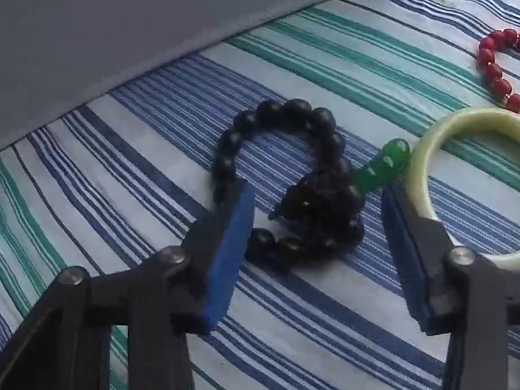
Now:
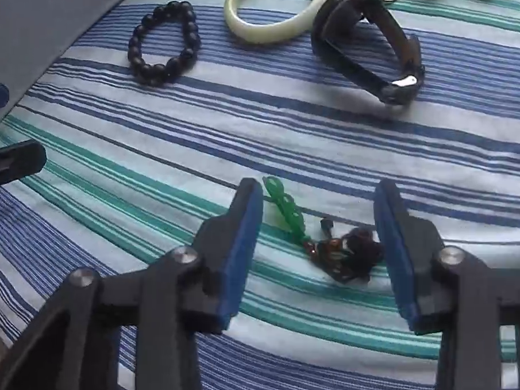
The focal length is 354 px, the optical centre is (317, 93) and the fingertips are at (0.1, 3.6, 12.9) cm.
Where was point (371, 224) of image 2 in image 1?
out of view
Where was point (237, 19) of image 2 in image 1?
[427, 205]
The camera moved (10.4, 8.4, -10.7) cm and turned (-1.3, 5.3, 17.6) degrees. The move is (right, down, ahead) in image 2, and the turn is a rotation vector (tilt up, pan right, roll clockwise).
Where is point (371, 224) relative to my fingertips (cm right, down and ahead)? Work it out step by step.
Match in image 1: out of view, so can't triangulate
Depth ~ 16.4 cm
Right of the camera ~ 2.6 cm
Down from the camera ~ 6.5 cm
Offset = (right, down, depth) - fingertips = (2.6, 6.5, 16.4) - (0.1, 3.6, 12.9) = (2.5, 2.9, 3.5) cm
Between the fingers? no
